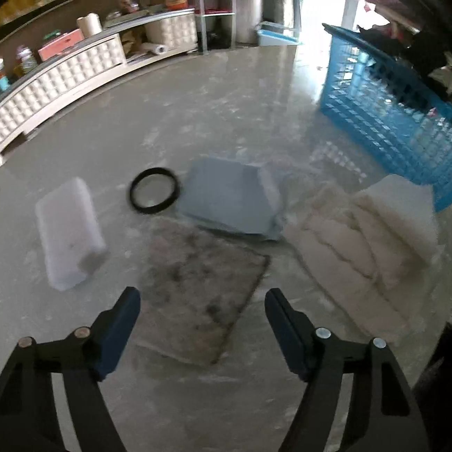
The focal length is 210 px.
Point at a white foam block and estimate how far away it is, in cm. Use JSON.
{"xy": [69, 233], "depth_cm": 14.6}
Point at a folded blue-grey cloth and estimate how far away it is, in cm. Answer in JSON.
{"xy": [232, 198], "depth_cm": 16.4}
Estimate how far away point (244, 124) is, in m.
0.207
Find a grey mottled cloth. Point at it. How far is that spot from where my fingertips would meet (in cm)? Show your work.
Where the fingertips would meet: pixel (200, 287), depth ≈ 13.1 cm
Grey mottled cloth: pixel (198, 278), depth ≈ 14.0 cm
Ahead = object depth − fingertip depth = 14.0 − 13.1 = 0.9 cm
Right of the fingertips ≈ -0.1 cm
Down from the fingertips ≈ -0.4 cm
Distance = √(ahead² + right² + down²) = √(0.9² + (-0.1)² + (-0.4)²) = 1.0 cm
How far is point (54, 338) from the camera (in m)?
0.130
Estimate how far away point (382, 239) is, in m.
0.111
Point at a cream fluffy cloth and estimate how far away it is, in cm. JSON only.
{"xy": [361, 243], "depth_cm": 12.7}
